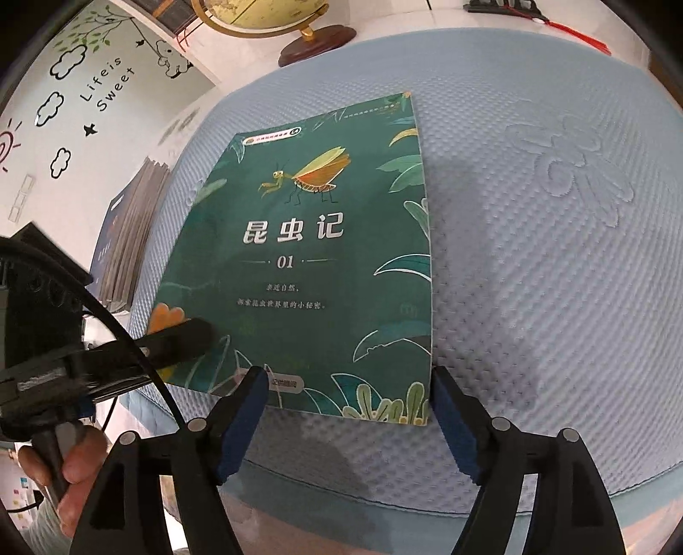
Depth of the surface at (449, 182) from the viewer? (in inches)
5.1 inches
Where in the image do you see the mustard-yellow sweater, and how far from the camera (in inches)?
not in this picture
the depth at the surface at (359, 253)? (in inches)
5.2 inches
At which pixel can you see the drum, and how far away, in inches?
not found
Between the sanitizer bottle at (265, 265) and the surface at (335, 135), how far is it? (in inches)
no sanitizer bottle in view
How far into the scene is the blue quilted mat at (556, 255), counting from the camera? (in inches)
3.9 inches
